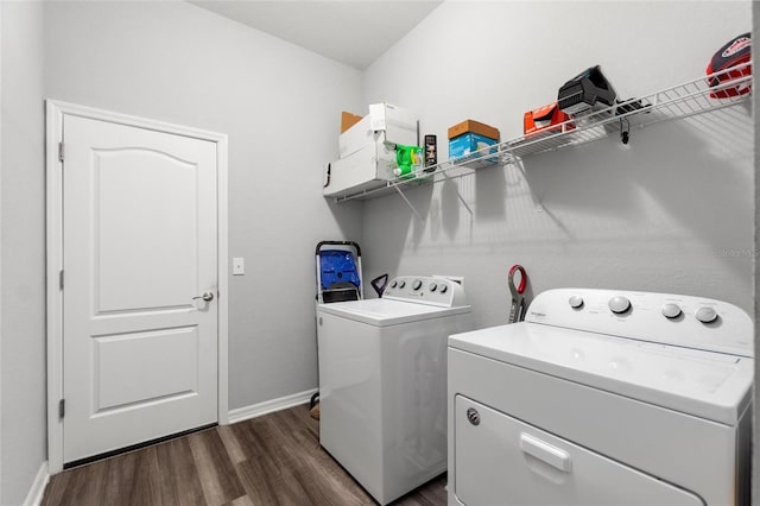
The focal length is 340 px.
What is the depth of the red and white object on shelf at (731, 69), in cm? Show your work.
Endpoints: (731, 38), (731, 98)
True size ≈ 17.6 cm
Size in pixels = 98 − 38 = 60 px
Depth = focal length × true size ÷ size in pixels = 340 × 17.6 ÷ 60 = 99.7 cm
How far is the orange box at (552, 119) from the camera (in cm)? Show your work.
Endpoints: (523, 130), (574, 123)
True size ≈ 21.8 cm
Size in pixels = √((574 − 523)² + (130 − 123)²) = 51 px
Depth = focal length × true size ÷ size in pixels = 340 × 21.8 ÷ 51 = 145.3 cm
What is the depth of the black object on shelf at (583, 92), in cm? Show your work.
Endpoints: (559, 109), (608, 80)
True size ≈ 20.7 cm
Size in pixels = √((608 − 559)² + (109 − 80)²) = 57 px
Depth = focal length × true size ÷ size in pixels = 340 × 20.7 ÷ 57 = 123.5 cm
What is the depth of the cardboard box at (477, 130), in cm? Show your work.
Endpoints: (447, 129), (499, 132)
True size ≈ 27.3 cm
Size in pixels = √((499 − 447)² + (132 − 129)²) = 52 px
Depth = focal length × true size ÷ size in pixels = 340 × 27.3 ÷ 52 = 178.5 cm
